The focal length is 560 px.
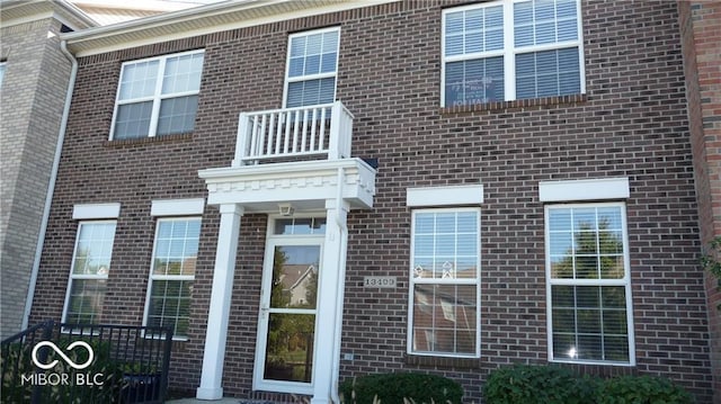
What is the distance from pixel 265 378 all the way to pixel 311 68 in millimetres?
4992

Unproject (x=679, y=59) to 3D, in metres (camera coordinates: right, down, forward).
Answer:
(4.08, -1.83, 7.13)

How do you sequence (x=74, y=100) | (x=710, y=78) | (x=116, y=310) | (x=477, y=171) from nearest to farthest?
1. (x=710, y=78)
2. (x=477, y=171)
3. (x=116, y=310)
4. (x=74, y=100)

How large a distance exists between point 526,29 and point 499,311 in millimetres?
4044

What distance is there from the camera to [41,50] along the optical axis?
1063 centimetres

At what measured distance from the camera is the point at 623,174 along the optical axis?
23.1ft

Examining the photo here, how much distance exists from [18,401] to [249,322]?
9.89 ft

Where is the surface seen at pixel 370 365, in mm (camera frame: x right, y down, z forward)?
(129, 2203, 7523)

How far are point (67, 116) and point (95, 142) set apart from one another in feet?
3.37

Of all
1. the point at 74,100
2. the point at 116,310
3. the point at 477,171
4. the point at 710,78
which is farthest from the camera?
the point at 74,100

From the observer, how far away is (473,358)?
7.05 metres

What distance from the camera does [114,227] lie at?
9.87 metres

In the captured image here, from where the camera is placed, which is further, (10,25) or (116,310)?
(10,25)

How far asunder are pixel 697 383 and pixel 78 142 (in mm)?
10596

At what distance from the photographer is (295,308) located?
27.2 ft

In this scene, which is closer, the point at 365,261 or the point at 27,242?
the point at 365,261

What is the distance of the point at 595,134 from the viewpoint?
7.29 m

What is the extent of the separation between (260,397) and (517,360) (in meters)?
3.63

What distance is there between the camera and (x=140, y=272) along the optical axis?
9.29m

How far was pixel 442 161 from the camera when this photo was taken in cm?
792

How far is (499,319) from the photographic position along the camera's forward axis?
7.09 meters

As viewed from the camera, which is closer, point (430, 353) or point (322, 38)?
point (430, 353)

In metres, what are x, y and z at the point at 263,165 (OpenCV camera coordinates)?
(-1.38, -0.51, 7.89)
